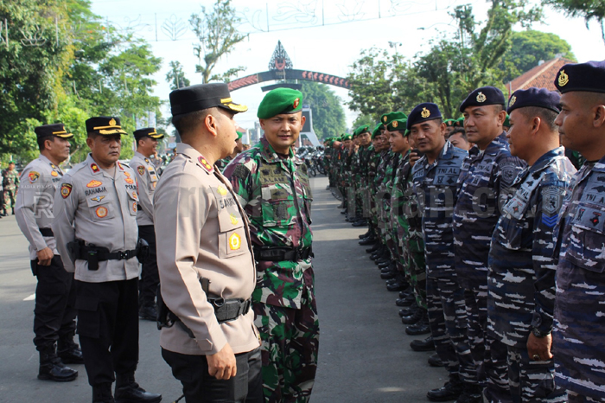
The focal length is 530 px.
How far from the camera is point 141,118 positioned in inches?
1501

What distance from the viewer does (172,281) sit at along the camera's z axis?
6.99ft

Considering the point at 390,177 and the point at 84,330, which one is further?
the point at 390,177

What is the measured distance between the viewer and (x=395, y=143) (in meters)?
6.23

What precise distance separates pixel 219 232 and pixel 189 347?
0.50 meters

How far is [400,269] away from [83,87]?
94.5ft

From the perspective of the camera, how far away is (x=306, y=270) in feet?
10.7

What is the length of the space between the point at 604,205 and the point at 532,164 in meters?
0.98

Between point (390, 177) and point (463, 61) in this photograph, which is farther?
point (463, 61)

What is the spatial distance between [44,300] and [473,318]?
3.73 metres

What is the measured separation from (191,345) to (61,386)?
3013 mm

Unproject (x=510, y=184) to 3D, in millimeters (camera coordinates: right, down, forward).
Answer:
(1314, -107, 3357)

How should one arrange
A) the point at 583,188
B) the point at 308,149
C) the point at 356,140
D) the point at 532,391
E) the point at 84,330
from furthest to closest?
the point at 308,149 > the point at 356,140 > the point at 84,330 > the point at 532,391 > the point at 583,188

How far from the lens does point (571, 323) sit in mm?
2090

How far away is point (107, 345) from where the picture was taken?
13.0ft

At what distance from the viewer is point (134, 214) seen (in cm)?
441

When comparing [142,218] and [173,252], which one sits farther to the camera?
[142,218]

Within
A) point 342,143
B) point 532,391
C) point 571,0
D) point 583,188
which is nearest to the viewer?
point 583,188

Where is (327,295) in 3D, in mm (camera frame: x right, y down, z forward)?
(338, 1243, 7039)

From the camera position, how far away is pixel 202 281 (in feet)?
7.36

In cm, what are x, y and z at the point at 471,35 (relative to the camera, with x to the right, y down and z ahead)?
(686, -675, 2155)

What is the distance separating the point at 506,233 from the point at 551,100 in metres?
0.77

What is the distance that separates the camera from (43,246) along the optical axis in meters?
4.84
